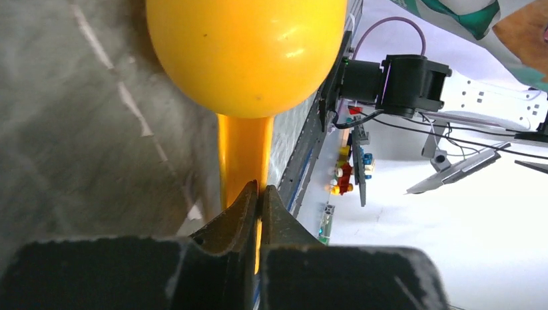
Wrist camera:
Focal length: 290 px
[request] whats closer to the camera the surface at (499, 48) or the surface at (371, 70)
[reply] the surface at (499, 48)
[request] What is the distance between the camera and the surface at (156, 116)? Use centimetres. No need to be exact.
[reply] 11 cm
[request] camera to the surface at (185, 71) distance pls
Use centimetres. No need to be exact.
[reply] 8 cm
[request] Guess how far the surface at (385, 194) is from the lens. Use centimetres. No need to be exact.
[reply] 143 cm
